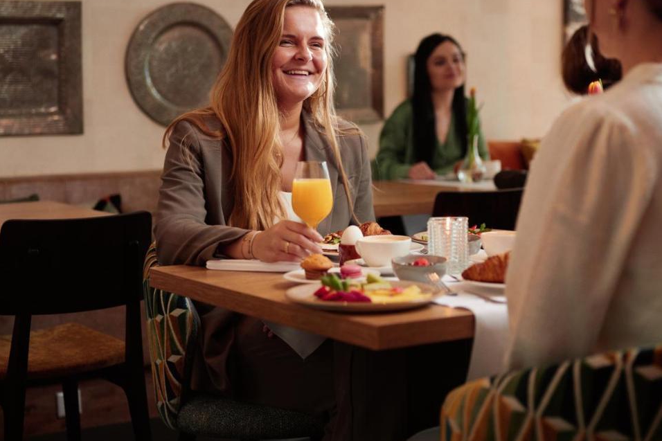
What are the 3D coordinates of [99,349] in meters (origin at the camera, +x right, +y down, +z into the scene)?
(-0.68, 0.38, 3.10)

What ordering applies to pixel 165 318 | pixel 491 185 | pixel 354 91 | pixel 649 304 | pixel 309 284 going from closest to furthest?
pixel 649 304
pixel 309 284
pixel 165 318
pixel 491 185
pixel 354 91

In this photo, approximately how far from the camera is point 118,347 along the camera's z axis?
10.2 ft

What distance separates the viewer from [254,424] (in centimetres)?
224

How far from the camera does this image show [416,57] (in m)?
5.90

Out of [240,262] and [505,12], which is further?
[505,12]

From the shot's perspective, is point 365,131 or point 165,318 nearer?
point 165,318

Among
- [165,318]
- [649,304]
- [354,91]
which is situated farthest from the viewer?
[354,91]

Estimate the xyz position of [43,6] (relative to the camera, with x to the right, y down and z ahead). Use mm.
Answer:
(-1415, -1055, 5128)

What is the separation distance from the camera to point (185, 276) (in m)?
2.01

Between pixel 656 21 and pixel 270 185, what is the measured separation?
1255 mm

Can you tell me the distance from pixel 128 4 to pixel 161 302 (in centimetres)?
337

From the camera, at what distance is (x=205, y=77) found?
18.5 ft

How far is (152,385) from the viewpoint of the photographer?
14.1ft

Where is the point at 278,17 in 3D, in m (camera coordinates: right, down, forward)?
(-0.13, -0.50, 2.55)

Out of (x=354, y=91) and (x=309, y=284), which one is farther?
(x=354, y=91)

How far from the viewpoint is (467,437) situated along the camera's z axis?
4.55 feet

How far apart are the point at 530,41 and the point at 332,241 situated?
4803 millimetres

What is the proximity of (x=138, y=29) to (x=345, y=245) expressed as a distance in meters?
3.62

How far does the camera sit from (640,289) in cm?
135

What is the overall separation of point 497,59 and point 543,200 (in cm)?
542

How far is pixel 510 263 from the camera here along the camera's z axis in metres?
1.39

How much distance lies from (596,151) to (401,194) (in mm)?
2971
